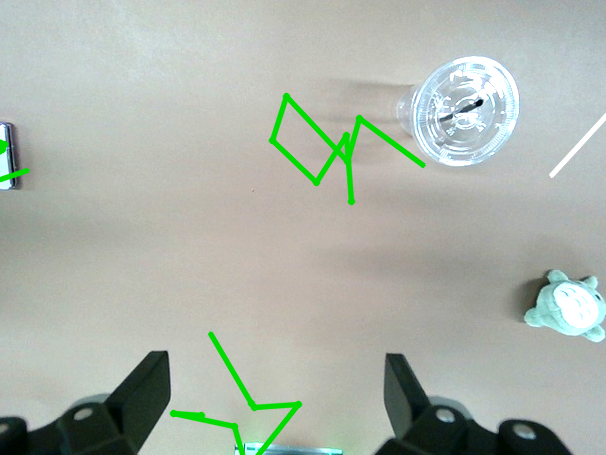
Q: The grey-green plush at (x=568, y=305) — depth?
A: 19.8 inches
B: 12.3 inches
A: A
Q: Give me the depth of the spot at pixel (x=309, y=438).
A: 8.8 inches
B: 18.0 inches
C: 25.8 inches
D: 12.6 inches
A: C
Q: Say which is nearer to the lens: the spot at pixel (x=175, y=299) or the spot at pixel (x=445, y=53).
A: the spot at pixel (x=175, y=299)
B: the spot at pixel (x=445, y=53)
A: B
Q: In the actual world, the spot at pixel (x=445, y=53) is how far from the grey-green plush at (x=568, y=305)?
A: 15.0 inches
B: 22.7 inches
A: A
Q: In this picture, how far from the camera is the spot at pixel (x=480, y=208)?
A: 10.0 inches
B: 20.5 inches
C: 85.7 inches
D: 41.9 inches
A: B
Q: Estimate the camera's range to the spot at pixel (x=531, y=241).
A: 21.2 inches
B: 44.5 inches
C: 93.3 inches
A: A
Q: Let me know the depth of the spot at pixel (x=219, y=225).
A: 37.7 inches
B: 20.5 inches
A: B
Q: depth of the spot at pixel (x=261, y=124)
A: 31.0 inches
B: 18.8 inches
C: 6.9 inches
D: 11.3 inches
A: B
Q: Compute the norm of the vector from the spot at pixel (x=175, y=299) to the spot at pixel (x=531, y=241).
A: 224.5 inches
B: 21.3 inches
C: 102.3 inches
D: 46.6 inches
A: B
